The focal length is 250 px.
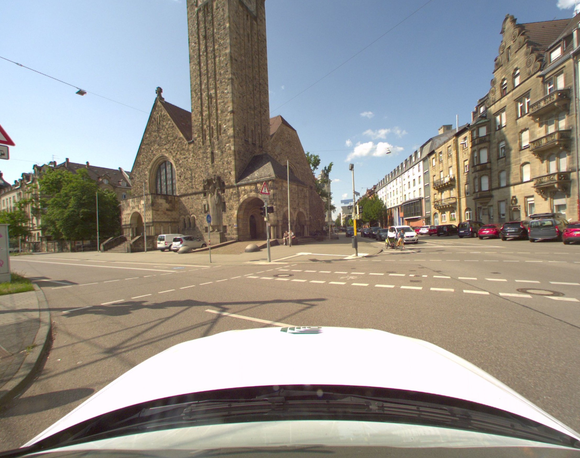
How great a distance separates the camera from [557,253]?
470 inches

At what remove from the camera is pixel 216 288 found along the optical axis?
7452mm

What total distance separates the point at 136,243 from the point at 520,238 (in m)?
38.6

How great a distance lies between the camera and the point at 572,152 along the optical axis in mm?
21561

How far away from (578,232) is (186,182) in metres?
36.6

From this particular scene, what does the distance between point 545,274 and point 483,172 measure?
106ft

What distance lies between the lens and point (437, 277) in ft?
24.6

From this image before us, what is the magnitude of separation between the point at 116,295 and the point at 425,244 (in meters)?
21.1

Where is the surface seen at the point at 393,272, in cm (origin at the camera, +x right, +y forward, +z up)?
(370, 888, -152)

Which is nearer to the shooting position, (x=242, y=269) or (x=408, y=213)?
(x=242, y=269)

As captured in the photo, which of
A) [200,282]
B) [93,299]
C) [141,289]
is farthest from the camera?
[200,282]

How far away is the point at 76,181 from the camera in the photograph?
37.3m

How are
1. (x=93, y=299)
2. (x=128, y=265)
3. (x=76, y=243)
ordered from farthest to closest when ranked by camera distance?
1. (x=76, y=243)
2. (x=128, y=265)
3. (x=93, y=299)

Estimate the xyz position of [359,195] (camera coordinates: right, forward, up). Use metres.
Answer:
(4.74, 17.07, 2.27)

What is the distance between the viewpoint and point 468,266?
9395 mm

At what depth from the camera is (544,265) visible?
882cm

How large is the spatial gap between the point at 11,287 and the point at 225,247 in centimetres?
1687

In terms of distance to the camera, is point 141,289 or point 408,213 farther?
point 408,213

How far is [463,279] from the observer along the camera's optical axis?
23.8 feet

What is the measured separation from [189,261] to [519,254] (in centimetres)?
1850

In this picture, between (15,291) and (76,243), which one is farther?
(76,243)

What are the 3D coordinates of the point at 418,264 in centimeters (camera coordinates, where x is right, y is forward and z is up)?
(557, 1076, -150)

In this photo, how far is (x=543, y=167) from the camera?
2463 centimetres
